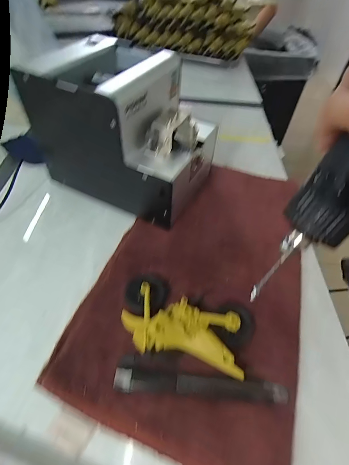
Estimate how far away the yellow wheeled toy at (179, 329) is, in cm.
23.4
